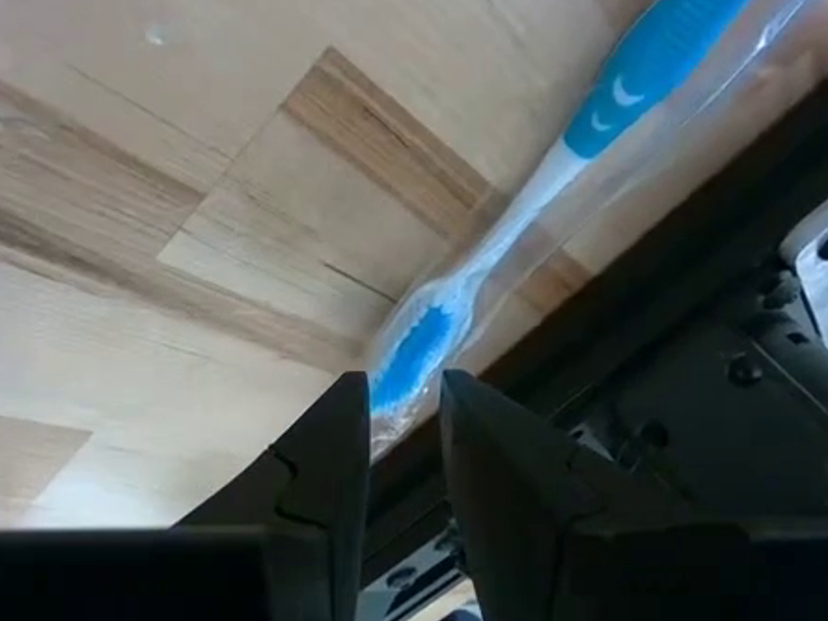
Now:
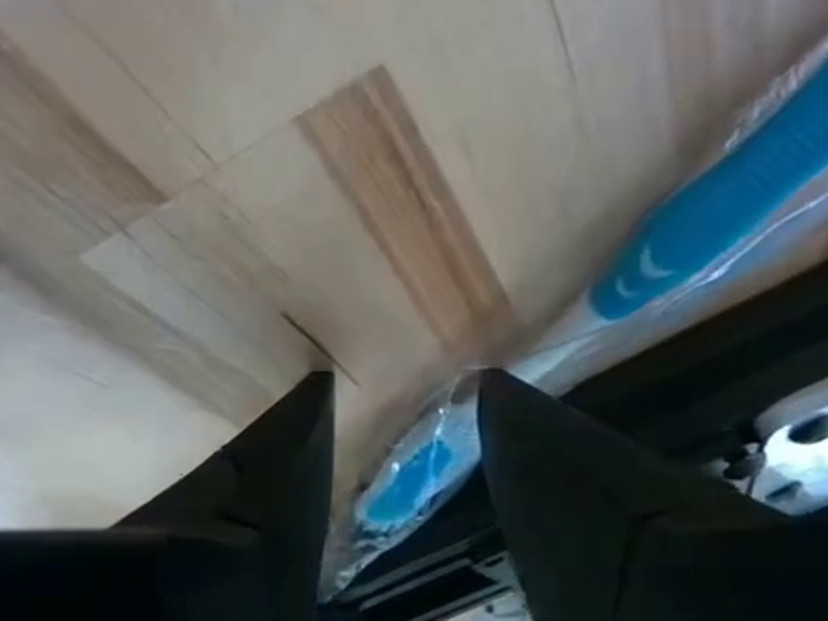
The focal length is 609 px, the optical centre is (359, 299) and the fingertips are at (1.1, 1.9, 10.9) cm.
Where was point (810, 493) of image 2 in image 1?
out of view
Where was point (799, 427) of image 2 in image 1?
[825, 242]
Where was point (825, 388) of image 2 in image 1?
out of view
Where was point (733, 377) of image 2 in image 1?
[752, 217]
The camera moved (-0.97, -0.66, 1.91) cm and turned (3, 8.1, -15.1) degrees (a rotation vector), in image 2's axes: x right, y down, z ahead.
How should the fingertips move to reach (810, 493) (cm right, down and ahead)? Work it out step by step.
In image 1: out of view, so can't triangulate
Estimated depth ~ 16.1 cm
Right of the camera ~ 12.1 cm
Down from the camera ~ 5.2 cm
From the fingertips = (right, down, depth) - fingertips = (12.1, 5.2, 16.1) - (1.1, 1.9, 10.9) = (11.0, 3.3, 5.2) cm
Would the fingertips close on that exact spot? no
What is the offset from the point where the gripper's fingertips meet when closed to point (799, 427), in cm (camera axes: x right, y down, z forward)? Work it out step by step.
In image 1: (825, 242)
Lens distortion: small
With the camera's turn undone = (825, 242) rotated by (-3, -8.1, 15.1) degrees = (697, 379)
Disparity in x = 697 - 799 = -102 px
Pixels from centre = 697 - 359 = 338 px
Depth = (focal length * move right - pixels from centre * move ahead) / disparity = (609 * (-0.97) - 338 * 1.91) / (-102) = (-590.73 - 645.58) / (-102) = -1236.31 / (-102) = 12.1 cm
Right of the camera = (x - centre x) * depth / focal length = (799 - 359) * 12.1 / 609 = 8.7 cm
Down from the camera = (y - centre y) * depth / focal length = (427 - 299) * 12.1 / 609 = 2.5 cm
From the fingertips = (right, down, depth) - fingertips = (8.7, 2.5, 12.1) - (1.1, 1.9, 10.9) = (7.6, 0.6, 1.2) cm
Would the fingertips close on that exact spot? no
